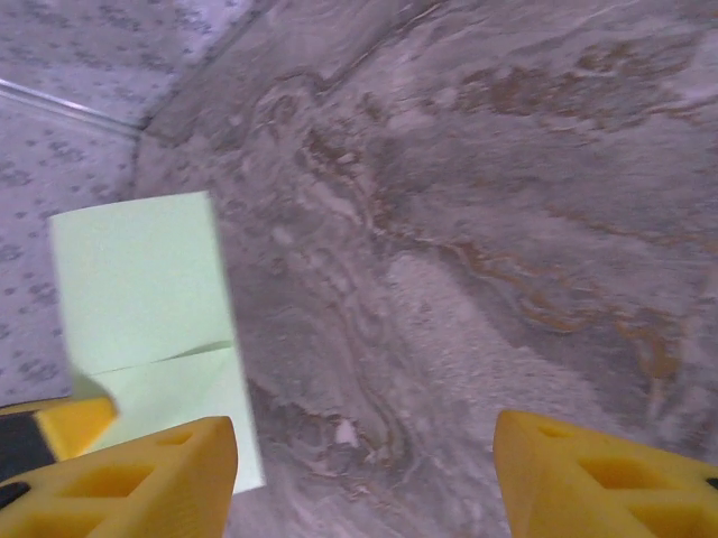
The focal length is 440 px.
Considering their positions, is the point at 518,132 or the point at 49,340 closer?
the point at 518,132

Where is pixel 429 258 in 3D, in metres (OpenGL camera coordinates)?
(0.043, 0.007, -0.272)

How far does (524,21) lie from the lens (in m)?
0.243

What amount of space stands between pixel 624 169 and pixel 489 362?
0.375 feet

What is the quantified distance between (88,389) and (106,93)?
60.2 centimetres

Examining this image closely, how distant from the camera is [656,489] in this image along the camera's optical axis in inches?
2.39

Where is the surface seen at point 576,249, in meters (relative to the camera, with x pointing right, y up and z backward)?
(0.104, 0.010, -0.209)

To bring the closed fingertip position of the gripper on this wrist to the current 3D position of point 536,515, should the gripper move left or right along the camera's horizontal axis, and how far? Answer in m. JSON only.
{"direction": "right", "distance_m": 0.029}

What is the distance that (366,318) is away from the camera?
1.000 ft

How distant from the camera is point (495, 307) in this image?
23.6 centimetres

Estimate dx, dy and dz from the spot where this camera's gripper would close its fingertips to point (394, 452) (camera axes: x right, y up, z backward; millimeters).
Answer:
(20, -79, -180)

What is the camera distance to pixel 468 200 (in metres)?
0.257

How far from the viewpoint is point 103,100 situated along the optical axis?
70.4 centimetres

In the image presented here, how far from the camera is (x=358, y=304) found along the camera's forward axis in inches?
12.28

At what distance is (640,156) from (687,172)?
2.0 cm

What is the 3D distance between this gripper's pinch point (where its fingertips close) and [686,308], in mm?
156

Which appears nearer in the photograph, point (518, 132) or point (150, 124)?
point (518, 132)

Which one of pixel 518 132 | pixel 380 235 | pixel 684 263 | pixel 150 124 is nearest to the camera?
pixel 684 263

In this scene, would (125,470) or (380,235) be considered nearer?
(125,470)

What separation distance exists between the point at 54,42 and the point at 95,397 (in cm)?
55.1

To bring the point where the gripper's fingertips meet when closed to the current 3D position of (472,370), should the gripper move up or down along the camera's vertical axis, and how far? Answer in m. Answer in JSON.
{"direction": "down", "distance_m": 0.020}

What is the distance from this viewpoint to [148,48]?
1.897 ft

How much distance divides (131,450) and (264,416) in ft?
1.058

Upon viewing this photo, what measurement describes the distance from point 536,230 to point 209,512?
0.198 m

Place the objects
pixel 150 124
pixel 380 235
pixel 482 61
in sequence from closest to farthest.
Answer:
pixel 482 61, pixel 380 235, pixel 150 124

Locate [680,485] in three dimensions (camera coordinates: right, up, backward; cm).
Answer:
(4.5, -3.0, -6.1)

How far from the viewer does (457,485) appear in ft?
0.786
